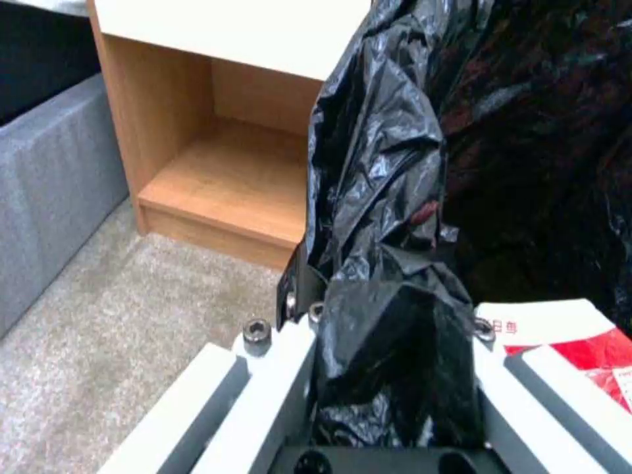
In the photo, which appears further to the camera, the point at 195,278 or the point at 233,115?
the point at 233,115

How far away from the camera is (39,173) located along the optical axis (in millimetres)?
464

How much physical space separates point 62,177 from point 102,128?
0.103m

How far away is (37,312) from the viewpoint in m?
0.478

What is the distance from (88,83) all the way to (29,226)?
0.215 metres

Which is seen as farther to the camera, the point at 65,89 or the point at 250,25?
the point at 65,89

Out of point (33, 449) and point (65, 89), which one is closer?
point (33, 449)

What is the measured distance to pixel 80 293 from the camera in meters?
0.511

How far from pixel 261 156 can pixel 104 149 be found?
0.951 feet

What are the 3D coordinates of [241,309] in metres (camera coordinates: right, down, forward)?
(-0.119, 0.090, 0.525)

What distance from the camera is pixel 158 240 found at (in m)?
0.602

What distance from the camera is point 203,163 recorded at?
2.129ft

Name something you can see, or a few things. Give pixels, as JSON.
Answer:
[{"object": "black bag liner", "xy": [374, 164]}]

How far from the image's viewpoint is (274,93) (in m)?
0.736

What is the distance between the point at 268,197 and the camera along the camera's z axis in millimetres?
601

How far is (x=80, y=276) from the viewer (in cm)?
53.0

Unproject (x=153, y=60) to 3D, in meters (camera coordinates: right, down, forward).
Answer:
(-0.275, -0.225, 0.544)

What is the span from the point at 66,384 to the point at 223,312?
0.699ft
